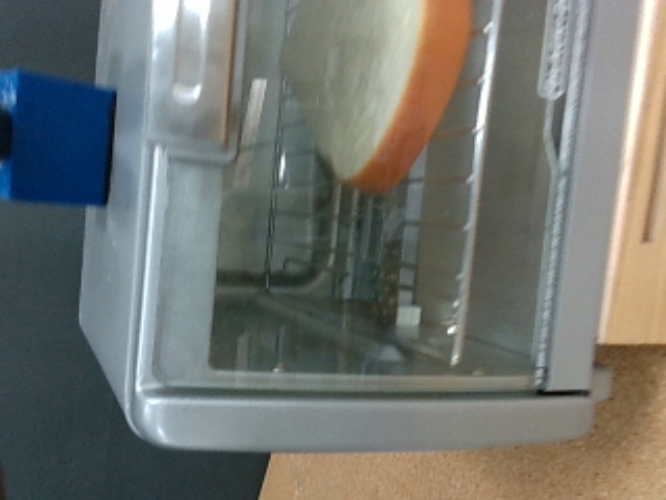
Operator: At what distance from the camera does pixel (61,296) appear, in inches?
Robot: 22.7 inches
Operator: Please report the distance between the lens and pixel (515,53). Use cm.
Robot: 25.5 centimetres
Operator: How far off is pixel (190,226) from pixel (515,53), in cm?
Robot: 14.5 centimetres
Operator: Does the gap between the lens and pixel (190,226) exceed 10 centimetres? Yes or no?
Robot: yes
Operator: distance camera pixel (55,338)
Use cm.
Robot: 58.9 centimetres
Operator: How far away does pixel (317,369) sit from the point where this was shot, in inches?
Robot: 9.2 inches
